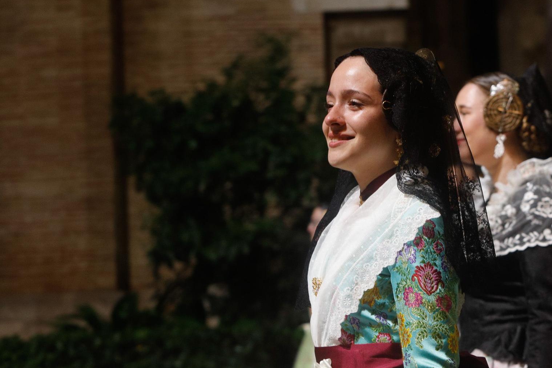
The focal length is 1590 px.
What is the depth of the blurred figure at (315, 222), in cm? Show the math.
Edge pixels: (327, 204), (309, 238)
Real span ≈ 10.7 cm
Span in pixels = √((327 - 309)² + (238 - 204)²) = 38 px
Depth = focal length × real span / span in pixels = 1590 × 10.7 / 38 = 447.7 cm
